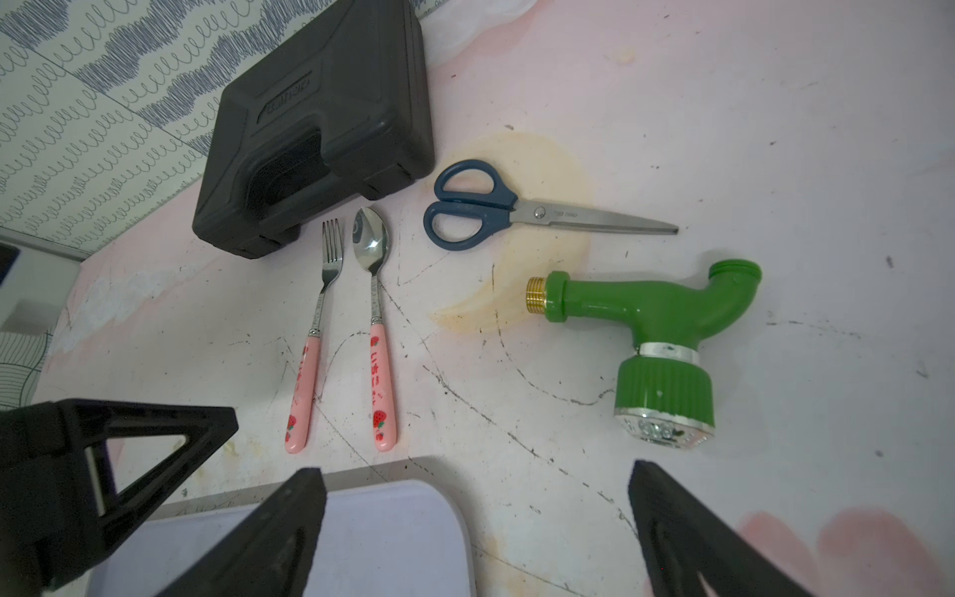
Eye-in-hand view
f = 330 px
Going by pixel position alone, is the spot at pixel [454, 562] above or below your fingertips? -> Below
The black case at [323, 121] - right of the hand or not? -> No
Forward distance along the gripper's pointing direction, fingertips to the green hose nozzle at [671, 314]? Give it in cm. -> Approx. 7.3 centimetres
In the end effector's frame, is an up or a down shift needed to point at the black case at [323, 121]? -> Up
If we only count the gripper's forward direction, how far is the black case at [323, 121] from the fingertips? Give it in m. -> Approx. 0.227 metres
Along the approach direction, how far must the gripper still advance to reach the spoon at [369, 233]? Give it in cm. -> Approx. 20.1 centimetres
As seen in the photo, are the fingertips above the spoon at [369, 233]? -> No
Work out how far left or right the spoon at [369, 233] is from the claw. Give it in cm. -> Left: 8.6 centimetres
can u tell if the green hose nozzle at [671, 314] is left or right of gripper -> Right
